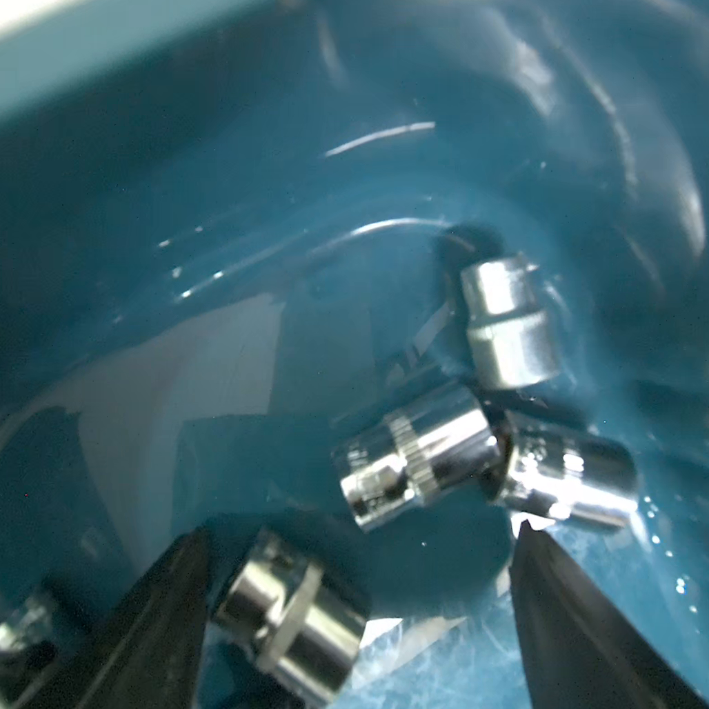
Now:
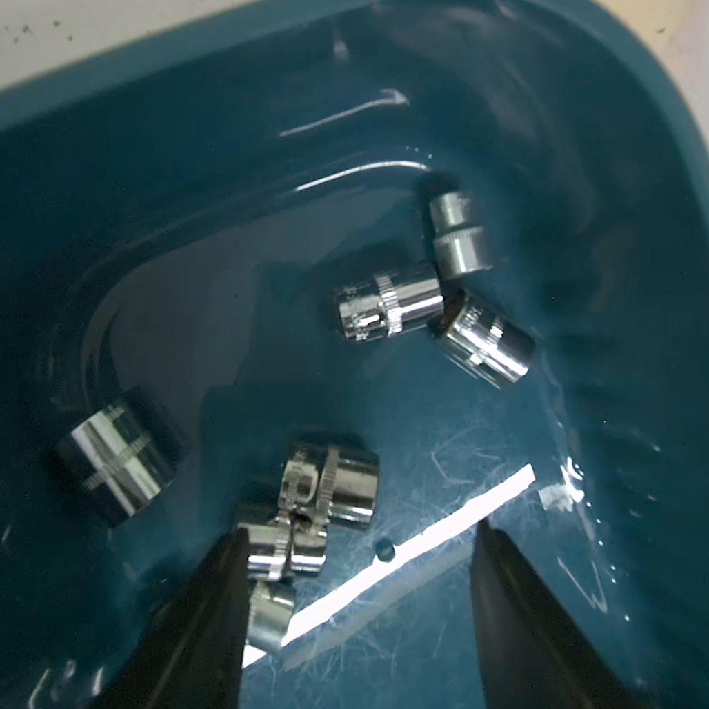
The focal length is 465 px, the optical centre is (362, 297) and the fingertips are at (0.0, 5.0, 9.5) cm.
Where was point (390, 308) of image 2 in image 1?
[418, 470]
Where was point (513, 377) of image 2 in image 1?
[616, 521]
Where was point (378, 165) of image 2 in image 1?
[377, 225]
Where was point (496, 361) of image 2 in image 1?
[588, 508]
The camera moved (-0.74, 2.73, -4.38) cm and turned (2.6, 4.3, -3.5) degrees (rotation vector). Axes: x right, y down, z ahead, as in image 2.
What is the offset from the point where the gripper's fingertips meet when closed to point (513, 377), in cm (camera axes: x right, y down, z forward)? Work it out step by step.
In image 1: (616, 521)
Lens distortion: small
Corrected for the turn = (616, 521) rotated by (-2.6, -4.3, 3.5) degrees = (563, 553)
Disparity in y = 553 − 377 = 176 px
Pixels from centre = 553 − 297 = 256 px
Depth = (focal length × move down − pixels from centre × move ahead) / disparity = (465 × 2.73 − 256 × (-4.38)) / 176 = (1269.45 − (-1121.28)) / 176 = 2390.73 / 176 = 13.6 cm
Right of the camera = (x − centre x) × depth / focal length = (513 − 362) × 13.6 / 465 = 4.4 cm
Down from the camera = (y − centre y) × depth / focal length = (377 − 297) × 13.6 / 465 = 2.3 cm
From the fingertips = (right, down, depth) − fingertips = (4.4, 2.3, 13.6) − (0.0, 5.0, 9.5) = (4.4, -2.7, 4.1) cm
Between the fingers? no
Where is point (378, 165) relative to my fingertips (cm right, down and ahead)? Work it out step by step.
In image 1: (377, 225)
Lens distortion: small
Corrected for the turn = (377, 225) rotated by (-2.6, -4.3, 3.5) degrees = (346, 246)
Disparity in y = 246 − 165 = 81 px
Pixels from centre = 246 − 297 = -51 px
Depth = (focal length × move down − pixels from centre × move ahead) / disparity = (465 × 2.73 − (-51) × (-4.38)) / 81 = (1269.45 − 223.38) / 81 = 1046.07 / 81 = 12.9 cm
Right of the camera ≈ 0.4 cm
Down from the camera ≈ -3.5 cm
From the fingertips = (right, down, depth) − fingertips = (0.4, -3.5, 12.9) − (0.0, 5.0, 9.5) = (0.4, -8.5, 3.4) cm
Between the fingers? no
